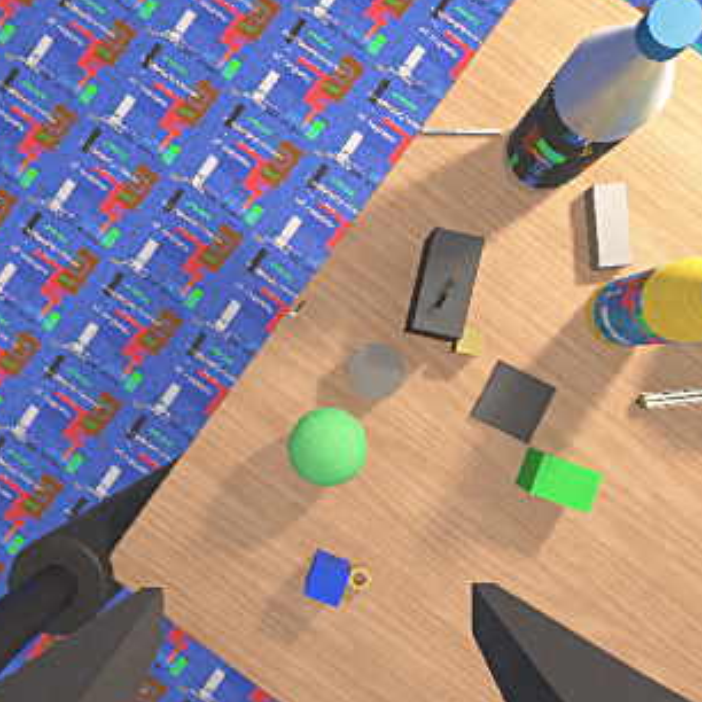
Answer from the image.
**Question:** Tell me the distance from the camera to the cube at pixel (326,579). I need it in inches.
**Answer:** 17.7

**Question:** The tile at pixel (515,402) from the cap at pixel (375,370), distance? I need it in inches.
**Answer:** 5.1

**Question:** Is the gap between the camera and the cap at pixel (375,370) smaller than 12 in? Write 1 for yes and 0 for no.
**Answer:** 0

**Question:** I want to know how far the spot at pixel (450,303) is from the camera. I need it in inches.
**Answer:** 17.4

**Question:** nearer the camera? the spot at pixel (24,329) or the box at pixel (439,269)
**Answer:** box at pixel (439,269)

**Question:** What's the depth of the tile at pixel (515,402) in this frame? I need it in inches.
**Answer:** 19.2

